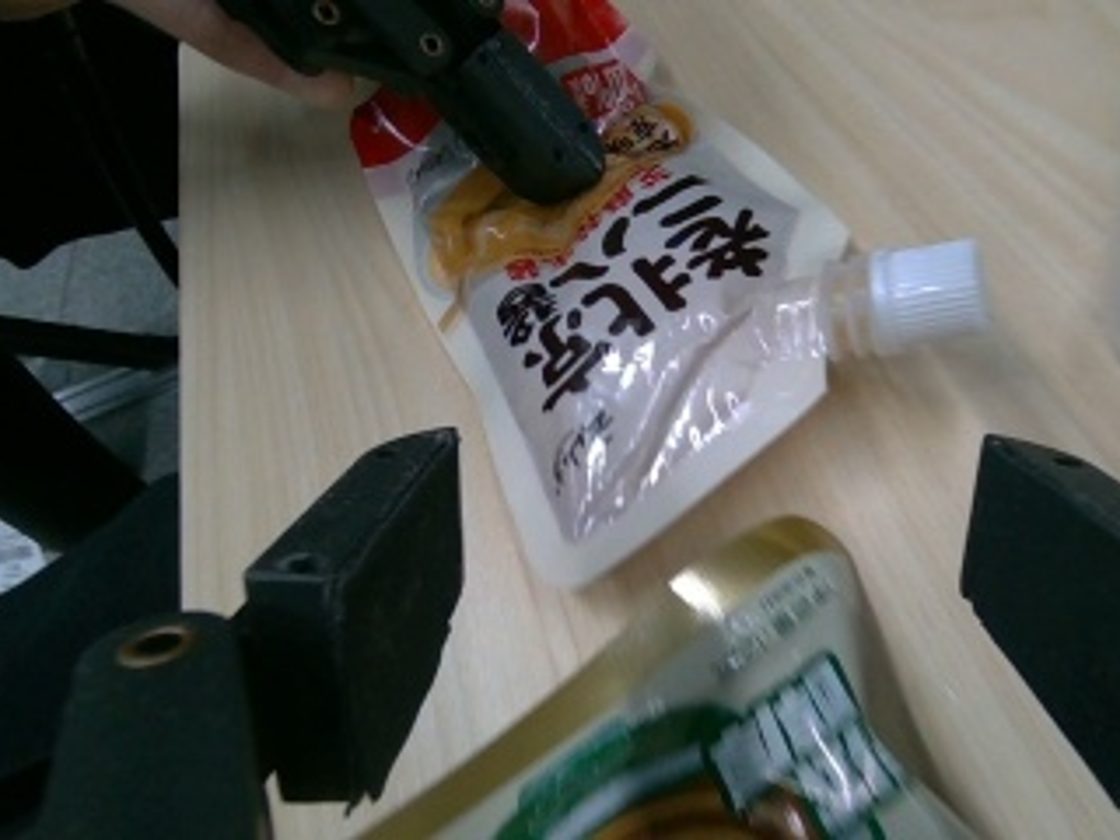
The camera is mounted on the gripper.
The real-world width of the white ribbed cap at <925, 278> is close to 0.02 meters.
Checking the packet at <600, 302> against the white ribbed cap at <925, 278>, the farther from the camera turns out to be the packet.
